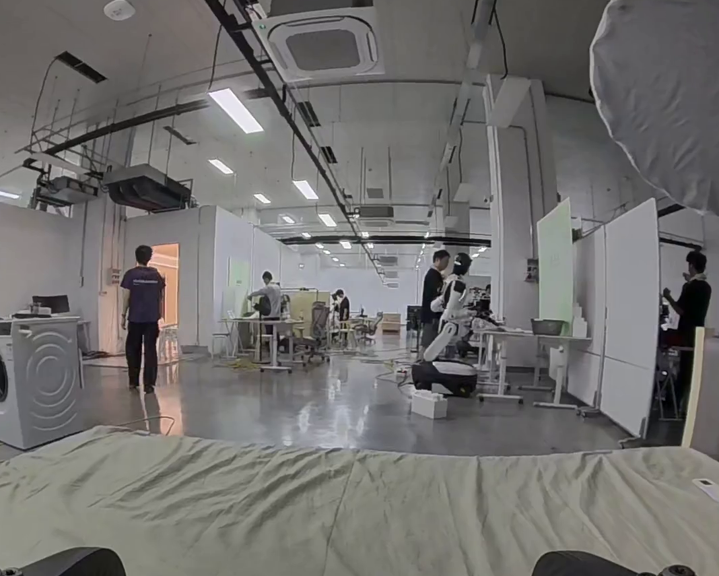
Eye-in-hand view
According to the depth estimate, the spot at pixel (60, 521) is 1.4 ft from the camera.
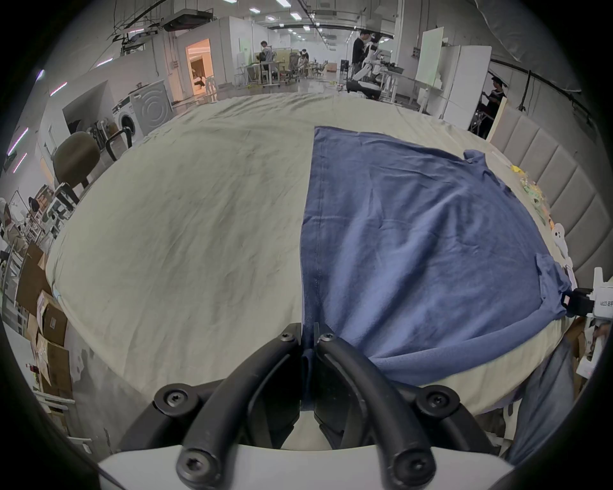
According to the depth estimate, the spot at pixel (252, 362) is 0.2 ft from the camera.
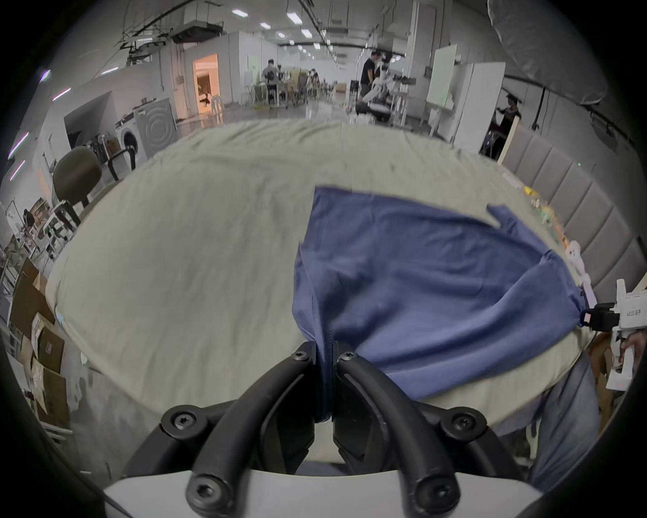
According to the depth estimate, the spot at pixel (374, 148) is 1.7 ft from the camera.
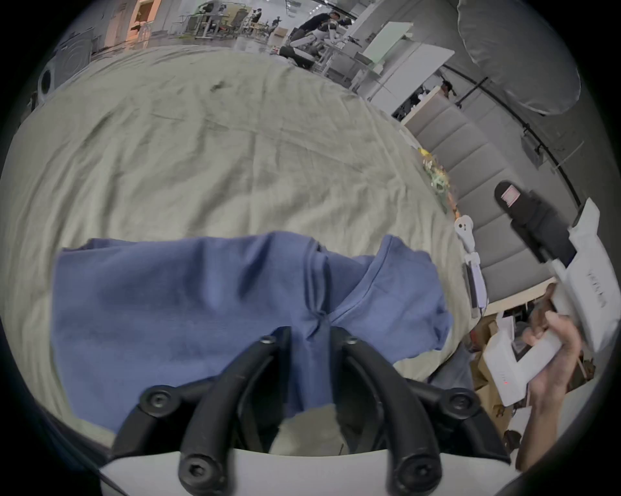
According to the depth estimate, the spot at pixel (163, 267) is 0.3 ft from the camera.
